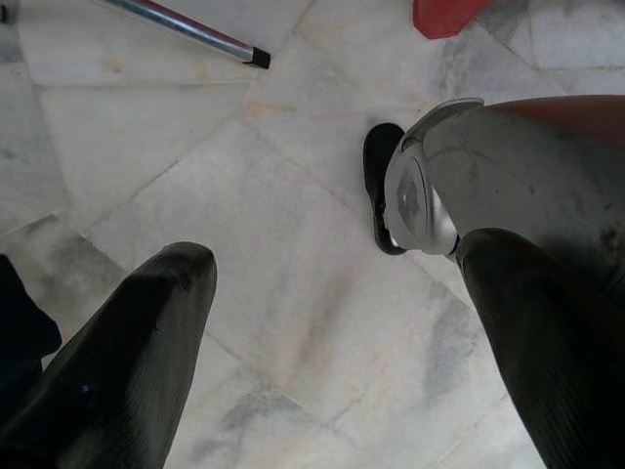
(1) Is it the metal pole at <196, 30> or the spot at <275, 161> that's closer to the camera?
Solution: The metal pole at <196, 30> is nearer.
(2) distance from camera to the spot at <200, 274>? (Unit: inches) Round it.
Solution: Roughly 3 in from the viewpoint.
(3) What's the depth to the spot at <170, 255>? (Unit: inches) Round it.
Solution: 3 in, roughly.
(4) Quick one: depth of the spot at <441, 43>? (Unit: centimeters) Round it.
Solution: The depth is 55 cm.
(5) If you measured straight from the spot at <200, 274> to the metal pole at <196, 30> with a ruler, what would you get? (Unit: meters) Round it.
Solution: About 0.44 m apart.
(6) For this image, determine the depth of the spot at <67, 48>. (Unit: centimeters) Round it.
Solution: About 56 cm.
